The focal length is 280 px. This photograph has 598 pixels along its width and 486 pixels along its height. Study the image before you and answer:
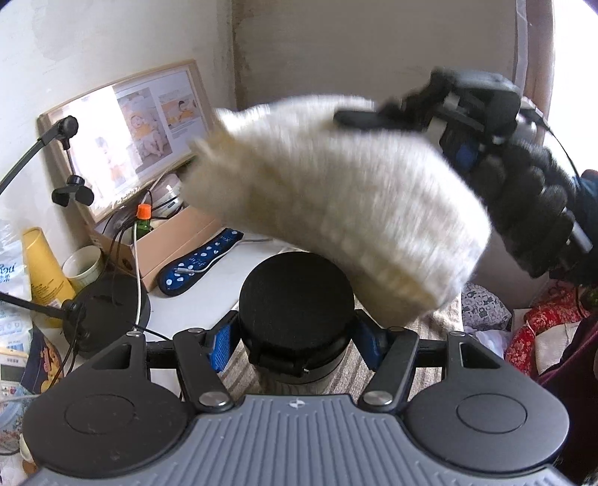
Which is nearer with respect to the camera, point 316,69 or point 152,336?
point 152,336

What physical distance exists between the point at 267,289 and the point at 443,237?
79 mm

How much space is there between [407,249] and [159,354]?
0.343 feet

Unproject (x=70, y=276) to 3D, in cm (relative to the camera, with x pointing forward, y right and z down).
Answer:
(39.2, -41.5, 5.1)

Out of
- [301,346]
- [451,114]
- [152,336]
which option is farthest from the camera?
[152,336]

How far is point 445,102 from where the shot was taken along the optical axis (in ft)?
0.396

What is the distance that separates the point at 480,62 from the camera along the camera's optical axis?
0.401 metres

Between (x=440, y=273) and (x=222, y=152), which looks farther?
(x=222, y=152)

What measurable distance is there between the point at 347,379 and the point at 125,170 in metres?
0.511

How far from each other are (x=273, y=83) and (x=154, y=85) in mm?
322

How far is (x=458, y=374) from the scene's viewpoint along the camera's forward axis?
0.063 metres

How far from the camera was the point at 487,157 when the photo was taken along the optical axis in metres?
0.149

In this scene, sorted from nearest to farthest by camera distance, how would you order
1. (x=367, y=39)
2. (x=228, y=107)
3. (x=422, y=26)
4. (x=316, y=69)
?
(x=422, y=26), (x=367, y=39), (x=316, y=69), (x=228, y=107)

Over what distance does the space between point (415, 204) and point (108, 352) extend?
12.8 cm

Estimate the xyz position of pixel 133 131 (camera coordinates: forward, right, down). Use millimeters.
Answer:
(445, -316, -229)

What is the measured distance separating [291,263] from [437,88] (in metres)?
0.120

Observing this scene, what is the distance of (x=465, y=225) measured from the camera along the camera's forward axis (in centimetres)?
10.8

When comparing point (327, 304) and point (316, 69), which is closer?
point (327, 304)

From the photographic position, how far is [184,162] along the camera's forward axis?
0.547m

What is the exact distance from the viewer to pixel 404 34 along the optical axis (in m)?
0.446

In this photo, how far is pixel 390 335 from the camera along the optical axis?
98 millimetres

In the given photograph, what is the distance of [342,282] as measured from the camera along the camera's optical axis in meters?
0.128

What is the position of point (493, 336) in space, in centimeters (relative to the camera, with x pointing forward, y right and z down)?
(58.5, 53.1, 23.5)
